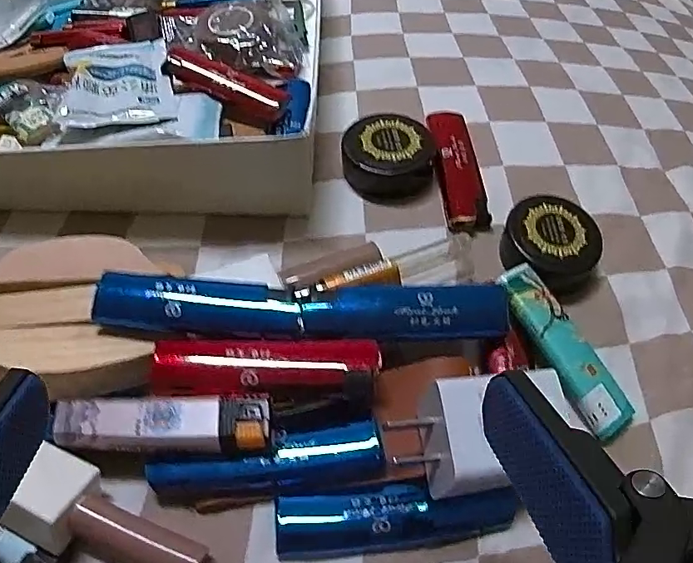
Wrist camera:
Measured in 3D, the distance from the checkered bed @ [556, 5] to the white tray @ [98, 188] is 42.0 cm.
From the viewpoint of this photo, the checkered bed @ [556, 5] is 40.0 cm away.
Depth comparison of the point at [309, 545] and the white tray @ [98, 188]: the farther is the white tray @ [98, 188].
